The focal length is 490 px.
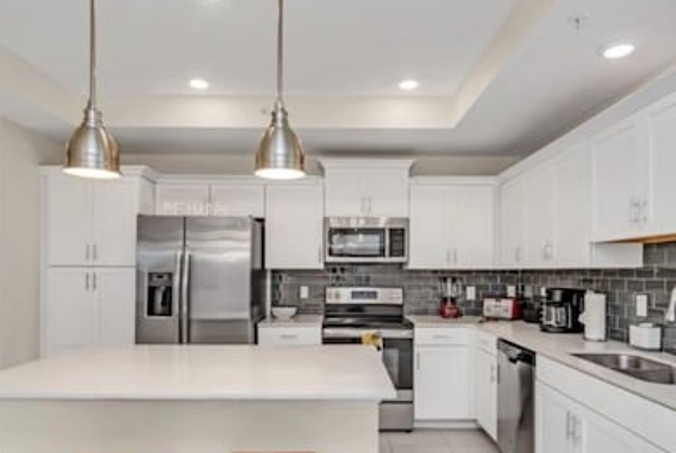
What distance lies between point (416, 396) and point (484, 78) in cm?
247

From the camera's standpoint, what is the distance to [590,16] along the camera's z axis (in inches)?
86.9

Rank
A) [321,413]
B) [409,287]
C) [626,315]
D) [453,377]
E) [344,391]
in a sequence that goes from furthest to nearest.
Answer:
[409,287] > [453,377] > [626,315] > [321,413] > [344,391]

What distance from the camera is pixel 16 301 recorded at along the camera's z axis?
3742 mm

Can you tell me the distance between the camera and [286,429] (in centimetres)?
195

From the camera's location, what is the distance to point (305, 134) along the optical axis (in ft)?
13.0

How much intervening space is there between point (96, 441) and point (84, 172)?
3.63ft

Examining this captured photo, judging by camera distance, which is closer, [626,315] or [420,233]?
[626,315]

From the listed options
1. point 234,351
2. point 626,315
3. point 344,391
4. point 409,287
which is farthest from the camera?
point 409,287

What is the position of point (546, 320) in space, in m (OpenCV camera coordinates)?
(1.57, 0.71, 3.56)

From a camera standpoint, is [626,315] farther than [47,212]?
No

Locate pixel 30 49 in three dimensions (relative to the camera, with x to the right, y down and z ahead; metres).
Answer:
(-1.87, -1.06, 3.13)

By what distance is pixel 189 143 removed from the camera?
4315 millimetres

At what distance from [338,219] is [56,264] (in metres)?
2.36

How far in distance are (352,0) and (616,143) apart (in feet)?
5.14

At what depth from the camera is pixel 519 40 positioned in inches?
99.3

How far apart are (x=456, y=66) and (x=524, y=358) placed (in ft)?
6.23

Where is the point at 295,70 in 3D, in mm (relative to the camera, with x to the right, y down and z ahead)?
(-277, -1001, 3332)

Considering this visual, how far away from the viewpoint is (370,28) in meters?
2.81

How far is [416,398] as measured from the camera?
3.92 m

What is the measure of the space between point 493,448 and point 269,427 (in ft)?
7.55

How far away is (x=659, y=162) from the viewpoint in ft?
7.48

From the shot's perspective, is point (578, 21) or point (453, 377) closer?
point (578, 21)
